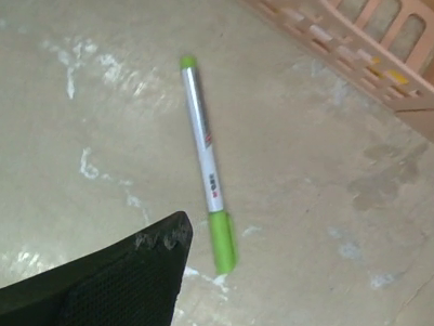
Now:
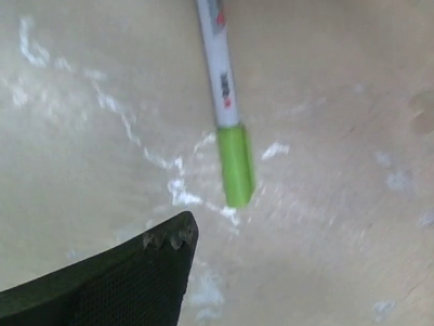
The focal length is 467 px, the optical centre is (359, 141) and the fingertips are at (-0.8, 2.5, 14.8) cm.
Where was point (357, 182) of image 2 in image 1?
[316, 253]
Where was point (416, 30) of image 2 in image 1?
[344, 136]
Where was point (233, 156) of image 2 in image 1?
[220, 233]
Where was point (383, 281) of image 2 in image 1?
out of view
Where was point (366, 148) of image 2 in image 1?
[319, 225]
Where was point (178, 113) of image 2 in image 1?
[181, 206]
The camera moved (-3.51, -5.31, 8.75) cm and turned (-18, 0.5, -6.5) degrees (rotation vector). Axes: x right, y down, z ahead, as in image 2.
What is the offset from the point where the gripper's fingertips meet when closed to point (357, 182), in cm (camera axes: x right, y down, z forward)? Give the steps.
In image 1: (316, 253)
Lens distortion: small
With the camera's turn undone = (316, 253) rotated by (18, -0.5, 6.5) degrees = (309, 99)
Shift in y = 99 - 182 = -83 px
Pixels from centre = 99 - 141 = -42 px
Depth = (focal length * move down - pixels from centre * move ahead) / shift = (467 * (-5.31) - (-42) * 8.75) / (-83) = (-2479.77 - (-367.5)) / (-83) = -2112.27 / (-83) = 25.4 cm
Right of the camera = (x - centre x) * depth / focal length = (357 - 359) * 25.4 / 467 = -0.1 cm
Down from the camera = (y - centre y) * depth / focal length = (182 - 141) * 25.4 / 467 = 2.2 cm
From the fingertips = (right, down, depth) - fingertips = (-0.1, 2.2, 25.4) - (-0.8, 2.5, 14.8) = (0.7, -0.3, 10.6) cm
If I closed now, would that point be between the fingertips? no
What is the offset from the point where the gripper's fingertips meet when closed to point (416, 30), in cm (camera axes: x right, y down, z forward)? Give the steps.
In image 1: (344, 136)
Lens distortion: small
With the camera's turn undone = (344, 136) rotated by (18, -0.5, 6.5) degrees = (348, -18)
Shift in x = 348 - 416 = -68 px
Pixels from centre = 348 - 359 = -11 px
Depth = (focal length * move right - pixels from centre * move ahead) / shift = (467 * (-3.51) - (-11) * 8.75) / (-68) = (-1639.17 - (-96.25)) / (-68) = -1542.92 / (-68) = 22.7 cm
Right of the camera = (x - centre x) * depth / focal length = (416 - 359) * 22.7 / 467 = 2.8 cm
Down from the camera = (y - centre y) * depth / focal length = (30 - 141) * 22.7 / 467 = -5.4 cm
From the fingertips = (right, down, depth) - fingertips = (2.8, -5.4, 22.7) - (-0.8, 2.5, 14.8) = (3.6, -7.9, 7.9) cm
If I closed now, would that point be between the fingertips? no
